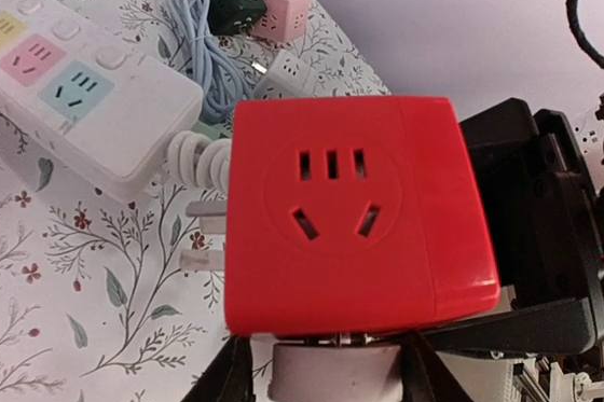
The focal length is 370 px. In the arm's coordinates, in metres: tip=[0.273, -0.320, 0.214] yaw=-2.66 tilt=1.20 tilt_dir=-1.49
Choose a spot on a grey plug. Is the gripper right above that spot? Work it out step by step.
Grey plug: pixel (334, 378)
Where the gripper would land: (326, 349)
Error right in the picture ≈ -0.009 m (measured in the arm's xy plane; from this camera angle, the point appears right of the landing spot)
Error up in the picture ≈ -0.008 m
Picture right, in the arm's axes = (cos(yaw), sin(yaw)) = (cos(-2.66), sin(-2.66)) = (-0.886, -0.463)
Picture up, in the arm's axes = (-sin(yaw), cos(yaw)) = (0.463, -0.886)
Move = error right * picture right + error up * picture up = -0.009 * (-0.886, -0.463) + (-0.008) * (0.463, -0.886) = (0.004, 0.011) m
New position = tip + move = (0.273, -0.320) + (0.004, 0.011) = (0.277, -0.309) m
Length of the move = sqrt(0.004^2 + 0.011^2) = 0.012 m
Lined up (within 0.02 m)? 0.012 < 0.02, so yes
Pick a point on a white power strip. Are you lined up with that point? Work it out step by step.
White power strip: pixel (70, 89)
Where the gripper would land: (326, 349)
Error right in the picture ≈ -0.093 m
Error up in the picture ≈ 0.118 m
Picture right, in the arm's axes = (cos(yaw), sin(yaw)) = (cos(-2.66), sin(-2.66)) = (-0.886, -0.463)
Picture up, in the arm's axes = (-sin(yaw), cos(yaw)) = (0.463, -0.886)
Move = error right * picture right + error up * picture up = -0.093 * (-0.886, -0.463) + 0.118 * (0.463, -0.886) = (0.137, -0.061) m
New position = tip + move = (0.273, -0.320) + (0.137, -0.061) = (0.410, -0.381) m
Length of the move = sqrt(0.137^2 + (-0.061)^2) = 0.150 m
Lined up (within 0.02 m)? 0.150 >= 0.02, so no
